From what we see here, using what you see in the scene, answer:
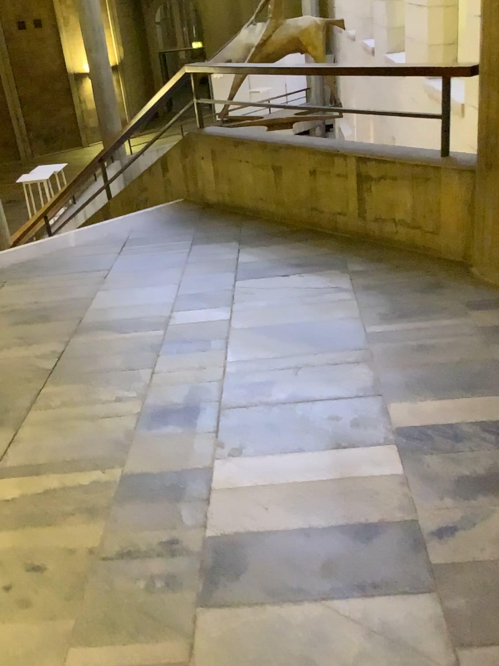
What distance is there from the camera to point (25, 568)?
1.98 m

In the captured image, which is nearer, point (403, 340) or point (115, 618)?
point (115, 618)

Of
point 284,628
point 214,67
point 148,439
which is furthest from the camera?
point 214,67

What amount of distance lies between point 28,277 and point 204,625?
9.52 ft

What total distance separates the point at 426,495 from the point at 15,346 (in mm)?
2079

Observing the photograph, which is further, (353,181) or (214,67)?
(214,67)

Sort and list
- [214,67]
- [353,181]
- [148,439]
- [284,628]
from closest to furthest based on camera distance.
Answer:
1. [284,628]
2. [148,439]
3. [353,181]
4. [214,67]

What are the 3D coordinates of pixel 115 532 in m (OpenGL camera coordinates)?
(-0.39, -0.58, -2.07)

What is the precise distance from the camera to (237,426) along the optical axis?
2.49m

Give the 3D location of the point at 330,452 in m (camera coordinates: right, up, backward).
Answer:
(0.26, -0.39, -2.30)

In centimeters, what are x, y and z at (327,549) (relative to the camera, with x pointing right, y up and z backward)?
(21, -58, -191)

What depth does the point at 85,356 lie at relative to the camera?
10.3 feet

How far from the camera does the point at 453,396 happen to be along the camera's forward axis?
251cm

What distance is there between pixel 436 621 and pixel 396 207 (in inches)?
100

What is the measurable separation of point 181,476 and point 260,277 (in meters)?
1.67

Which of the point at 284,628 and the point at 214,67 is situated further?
the point at 214,67

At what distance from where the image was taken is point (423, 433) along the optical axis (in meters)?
2.34

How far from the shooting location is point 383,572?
71.6 inches

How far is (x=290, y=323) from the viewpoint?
3.19 metres

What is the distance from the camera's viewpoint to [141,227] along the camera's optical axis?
4806 millimetres

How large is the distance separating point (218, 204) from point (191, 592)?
347cm

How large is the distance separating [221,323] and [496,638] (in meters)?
1.95

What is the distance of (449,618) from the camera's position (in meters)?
1.67
